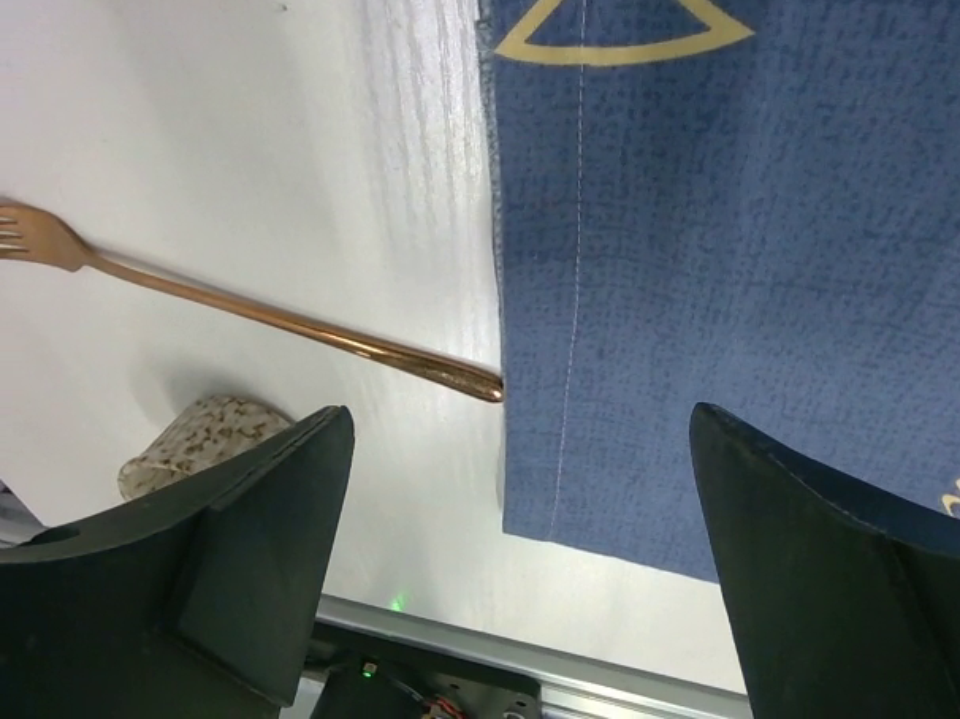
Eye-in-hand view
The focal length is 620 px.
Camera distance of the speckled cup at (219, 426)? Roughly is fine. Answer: 9 in
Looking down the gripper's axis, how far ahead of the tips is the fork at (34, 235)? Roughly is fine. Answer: 3 in
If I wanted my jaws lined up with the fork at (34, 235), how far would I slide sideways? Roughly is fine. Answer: Left by 7 in
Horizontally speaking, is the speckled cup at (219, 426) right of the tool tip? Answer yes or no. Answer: No
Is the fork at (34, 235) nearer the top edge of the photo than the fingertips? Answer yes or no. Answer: Yes
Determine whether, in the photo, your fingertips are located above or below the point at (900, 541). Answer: Above
